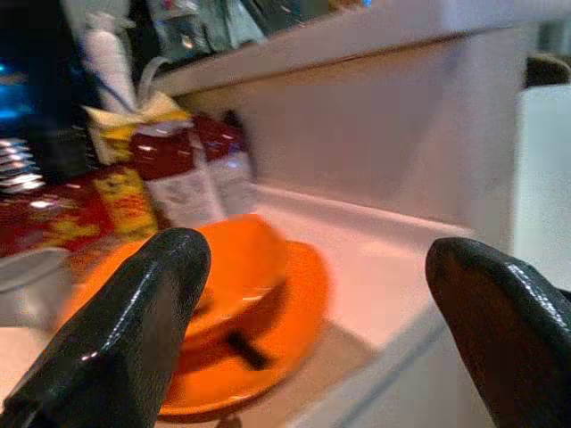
camera distance: the round orange plate seen at (x=298, y=304) less than the spot at pixel (x=95, y=298)?
Answer:
nope
How far is the spot at pixel (x=98, y=50) from where the picture was taken, in inches? Number only.
Answer:
23.2
Which of these two is further from the camera: the spot at pixel (x=147, y=280), the spot at pixel (x=351, y=66)?
Answer:
spot at pixel (x=351, y=66)
What distance separates the spot at pixel (x=384, y=263) from the camera, in inches? Number only.
Answer:
14.6
What's the distance to the spot at pixel (x=370, y=196) from the camera position, in inches? Number only.
Answer:
15.8
What's the z-distance of the spot at pixel (x=556, y=325) from the camera, in inches? Number only.
Answer:
2.4
Measure the spot at pixel (x=98, y=50) to the round orange plate seen at (x=298, y=304), straight line. Measure in inches. Number only.
Answer:
21.3
